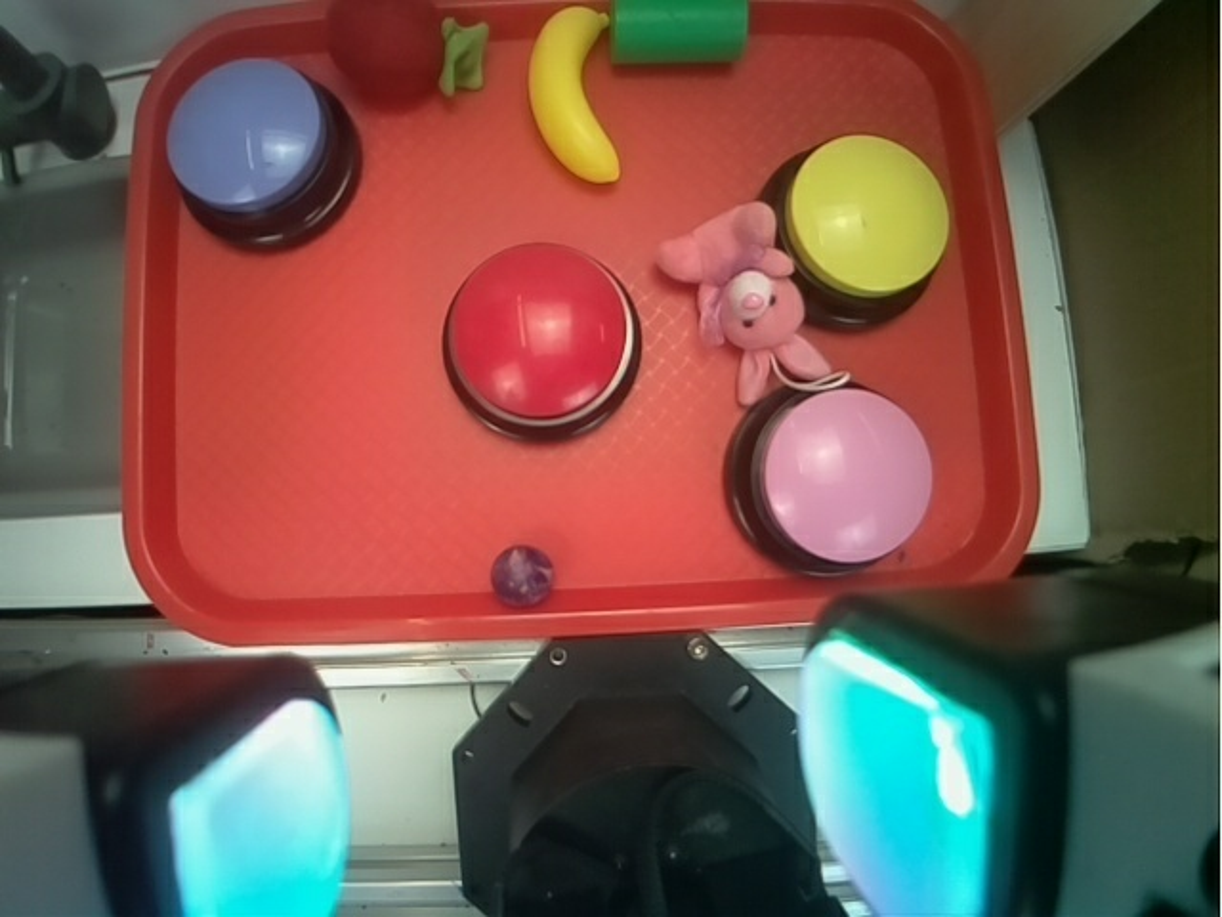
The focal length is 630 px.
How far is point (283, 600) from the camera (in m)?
0.282
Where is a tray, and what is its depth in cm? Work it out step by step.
Position in the image: (316, 495)
Opposite edges: (127, 326), (1018, 310)
Apparent size = √((1018 − 127)² + (326 − 310)²) = 891 px
Physical size ≈ 41.1 cm
Distance from the camera = focal length × physical size ÷ apparent size = 630 × 41.1 ÷ 891 = 29.1 cm
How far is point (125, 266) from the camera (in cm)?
27.2
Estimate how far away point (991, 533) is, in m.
0.286
